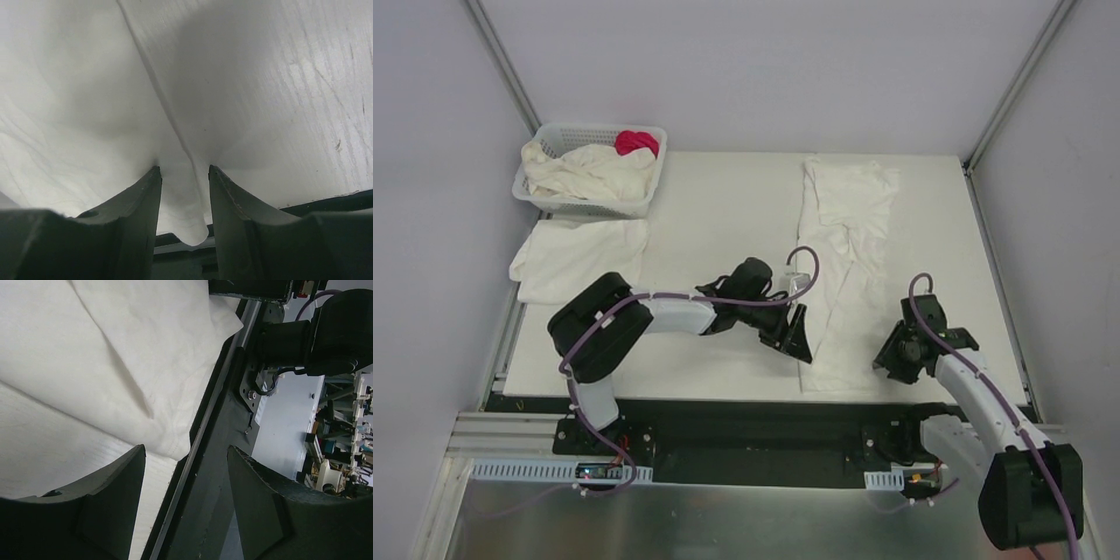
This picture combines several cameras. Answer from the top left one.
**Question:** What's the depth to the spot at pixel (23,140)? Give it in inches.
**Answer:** That's 6.3 inches.

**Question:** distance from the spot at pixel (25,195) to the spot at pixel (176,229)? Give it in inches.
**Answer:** approx 5.6 inches

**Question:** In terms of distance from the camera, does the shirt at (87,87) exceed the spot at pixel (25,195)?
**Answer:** no

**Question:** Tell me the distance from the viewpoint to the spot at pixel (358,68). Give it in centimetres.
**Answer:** The spot at pixel (358,68) sits about 10.6 centimetres away.

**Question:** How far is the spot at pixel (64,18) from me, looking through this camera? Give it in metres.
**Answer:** It's roughly 0.113 metres from the lens.

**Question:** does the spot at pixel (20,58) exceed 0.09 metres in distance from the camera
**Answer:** yes

